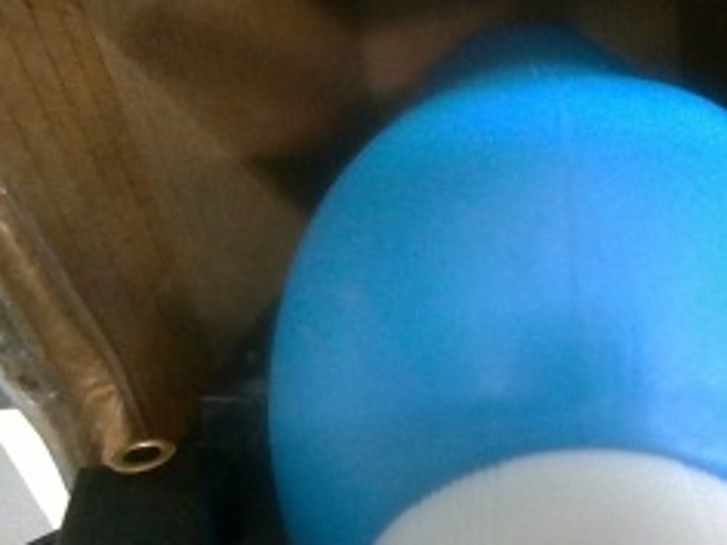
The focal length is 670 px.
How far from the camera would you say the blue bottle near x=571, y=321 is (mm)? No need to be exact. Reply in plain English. Relative to the camera, the blue bottle near x=571, y=321 sits at a depth of 59 mm.
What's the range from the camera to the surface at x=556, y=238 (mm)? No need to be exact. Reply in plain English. Seen from the camera, the surface at x=556, y=238 lies at a depth of 60 mm.
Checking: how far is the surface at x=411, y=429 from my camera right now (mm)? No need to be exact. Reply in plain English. The surface at x=411, y=429 has a depth from the camera of 64 mm.
